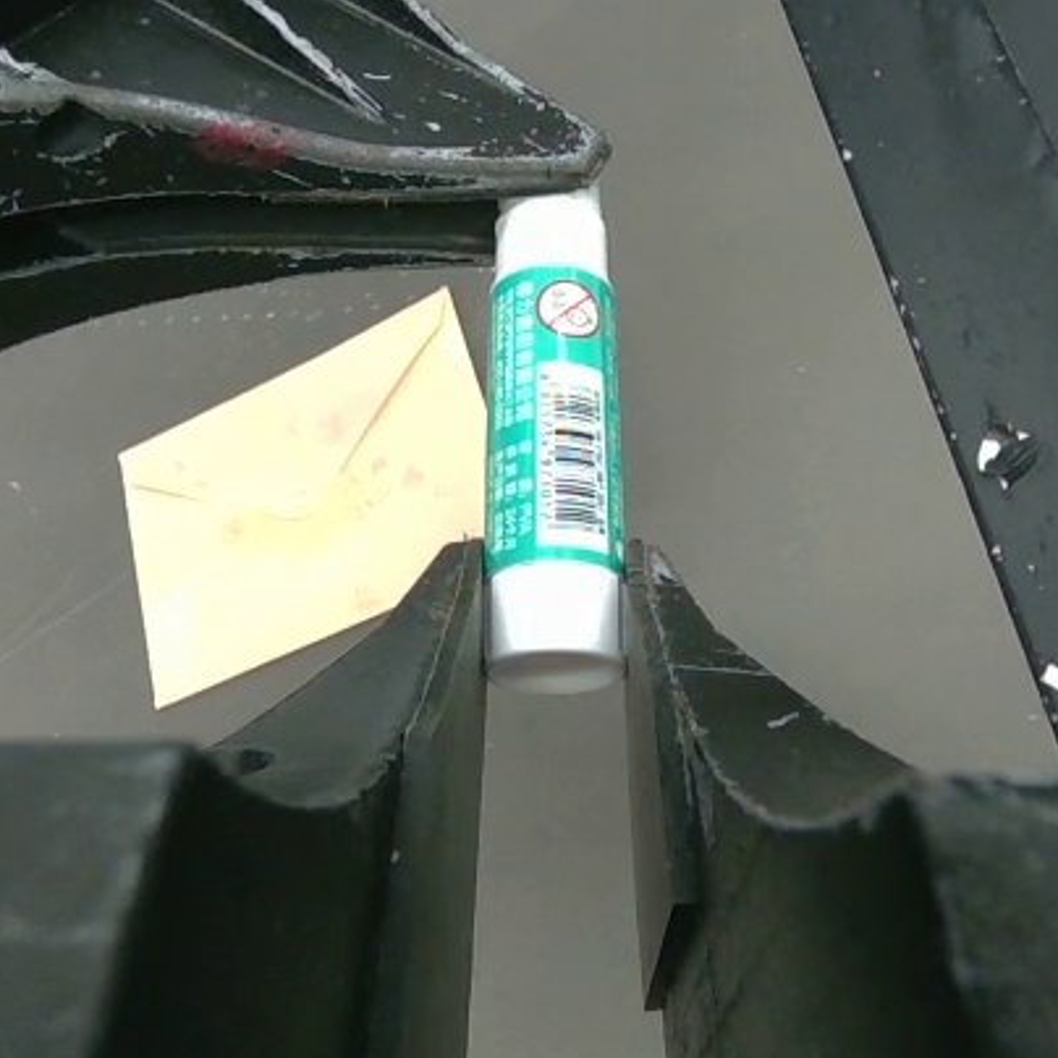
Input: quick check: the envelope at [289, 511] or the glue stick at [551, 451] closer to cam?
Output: glue stick
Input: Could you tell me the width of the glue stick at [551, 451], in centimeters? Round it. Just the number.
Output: 2
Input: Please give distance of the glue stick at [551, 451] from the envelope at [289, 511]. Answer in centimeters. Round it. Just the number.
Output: 27
